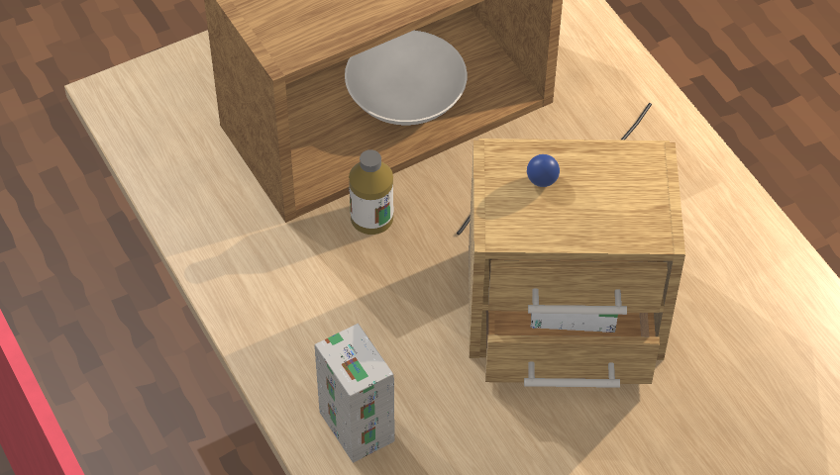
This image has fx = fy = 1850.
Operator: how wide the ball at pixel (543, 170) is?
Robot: 4 centimeters or so.
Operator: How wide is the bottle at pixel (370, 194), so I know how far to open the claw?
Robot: About 6 centimeters, judging by the image.
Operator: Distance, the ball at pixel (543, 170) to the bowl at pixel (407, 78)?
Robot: Close to 50 centimeters.
